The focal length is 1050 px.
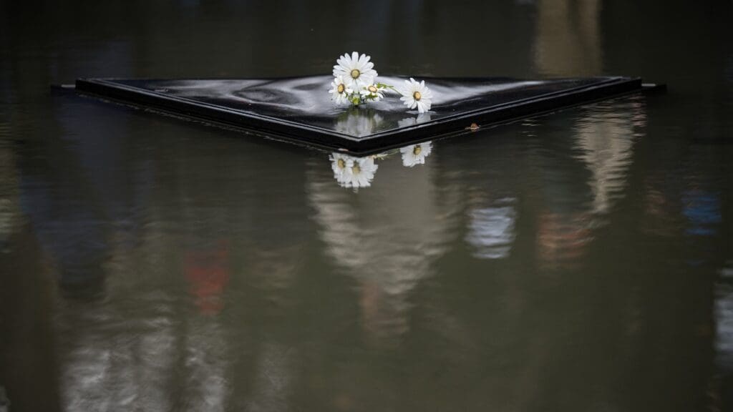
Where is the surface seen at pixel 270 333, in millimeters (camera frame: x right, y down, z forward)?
(-187, 251, 2051)

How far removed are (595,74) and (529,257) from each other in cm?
319

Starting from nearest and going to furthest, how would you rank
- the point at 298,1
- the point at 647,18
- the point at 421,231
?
the point at 421,231 < the point at 647,18 < the point at 298,1

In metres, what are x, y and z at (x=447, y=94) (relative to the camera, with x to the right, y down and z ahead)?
(0.33, -0.45, 4.20)

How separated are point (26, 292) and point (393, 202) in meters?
1.06

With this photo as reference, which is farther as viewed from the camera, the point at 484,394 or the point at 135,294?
the point at 135,294

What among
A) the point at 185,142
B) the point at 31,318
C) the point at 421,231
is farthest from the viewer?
the point at 185,142

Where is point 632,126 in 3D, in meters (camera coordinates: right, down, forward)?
(0.99, -0.30, 3.91)

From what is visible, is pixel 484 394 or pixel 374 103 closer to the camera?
pixel 484 394

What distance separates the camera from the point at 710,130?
383 cm

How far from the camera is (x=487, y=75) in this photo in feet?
17.7

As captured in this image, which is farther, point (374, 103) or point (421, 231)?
point (374, 103)

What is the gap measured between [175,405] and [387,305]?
574 mm

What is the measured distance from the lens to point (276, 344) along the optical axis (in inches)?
78.8

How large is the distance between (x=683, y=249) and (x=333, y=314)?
906 mm

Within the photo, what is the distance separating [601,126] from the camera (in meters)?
3.93

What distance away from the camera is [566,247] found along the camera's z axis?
2518mm

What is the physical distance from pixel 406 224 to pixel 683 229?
0.70m

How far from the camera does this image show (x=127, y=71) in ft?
18.4

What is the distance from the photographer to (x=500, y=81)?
14.7ft

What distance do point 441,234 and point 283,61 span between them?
3.56 m

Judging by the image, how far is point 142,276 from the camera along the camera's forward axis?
7.79ft

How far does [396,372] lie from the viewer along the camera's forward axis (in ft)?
6.15
